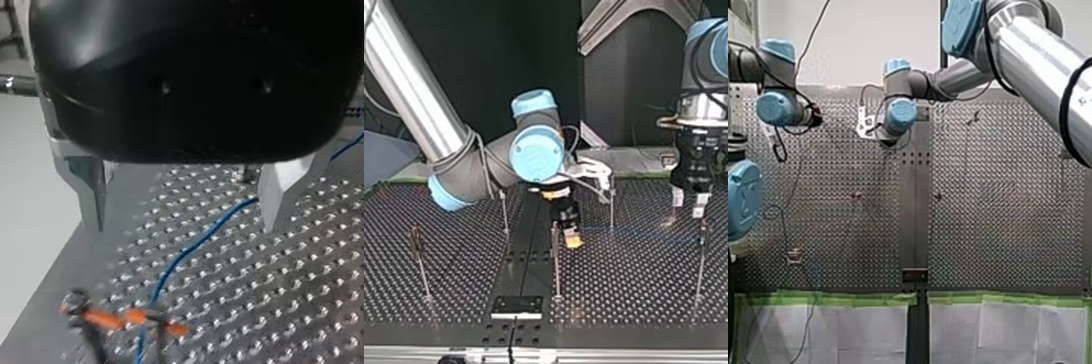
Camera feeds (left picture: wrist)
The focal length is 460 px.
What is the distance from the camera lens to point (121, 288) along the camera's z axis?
35.8 centimetres

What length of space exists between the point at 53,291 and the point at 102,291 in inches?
1.54

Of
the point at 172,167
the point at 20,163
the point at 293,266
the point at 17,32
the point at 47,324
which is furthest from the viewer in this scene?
the point at 17,32

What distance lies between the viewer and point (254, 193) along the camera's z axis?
1.438 feet

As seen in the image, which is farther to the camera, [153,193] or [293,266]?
[153,193]

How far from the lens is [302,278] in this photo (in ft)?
1.183

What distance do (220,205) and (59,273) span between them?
0.513 feet

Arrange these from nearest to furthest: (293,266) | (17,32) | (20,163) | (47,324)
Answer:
(47,324) → (293,266) → (20,163) → (17,32)

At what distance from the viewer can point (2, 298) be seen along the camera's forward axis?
123.7 centimetres

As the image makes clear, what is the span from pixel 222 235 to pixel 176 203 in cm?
5.7

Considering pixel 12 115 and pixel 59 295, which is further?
pixel 12 115

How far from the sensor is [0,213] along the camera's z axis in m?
1.481

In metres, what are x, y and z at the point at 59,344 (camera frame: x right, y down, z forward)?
(-0.087, 0.116, 0.321)

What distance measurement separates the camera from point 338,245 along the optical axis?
1.279 feet

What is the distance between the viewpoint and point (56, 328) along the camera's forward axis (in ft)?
1.089

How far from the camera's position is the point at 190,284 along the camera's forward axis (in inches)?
14.17

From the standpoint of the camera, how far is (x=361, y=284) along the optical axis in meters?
0.355

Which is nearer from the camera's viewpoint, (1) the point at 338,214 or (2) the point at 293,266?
(2) the point at 293,266

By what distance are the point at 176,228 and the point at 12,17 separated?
205.2cm

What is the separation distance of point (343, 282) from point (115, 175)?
9.25 inches

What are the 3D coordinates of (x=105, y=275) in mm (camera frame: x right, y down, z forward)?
(-62, 76, 369)

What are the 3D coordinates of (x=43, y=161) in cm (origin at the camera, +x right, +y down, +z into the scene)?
(-51.4, -7.6, 167.9)

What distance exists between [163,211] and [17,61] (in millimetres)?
2085
